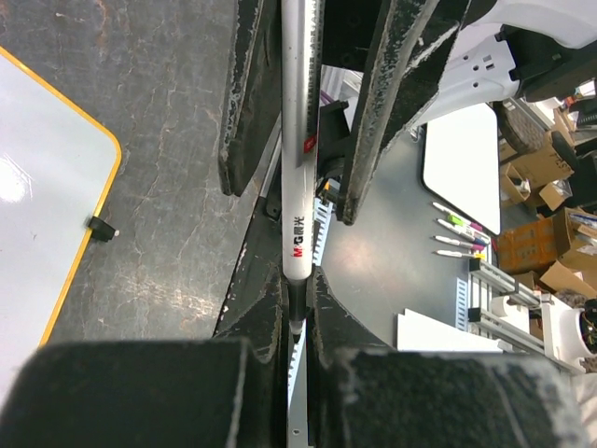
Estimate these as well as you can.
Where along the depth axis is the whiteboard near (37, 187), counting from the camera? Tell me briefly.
That's 336 millimeters.
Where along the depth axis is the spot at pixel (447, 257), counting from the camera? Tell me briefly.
That's 769 millimeters.
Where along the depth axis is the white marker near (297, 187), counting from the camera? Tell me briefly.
That's 108 millimeters.
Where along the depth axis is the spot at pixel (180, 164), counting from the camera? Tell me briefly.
That's 492 millimeters.
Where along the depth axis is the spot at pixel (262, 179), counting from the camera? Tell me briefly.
That's 564 millimeters.
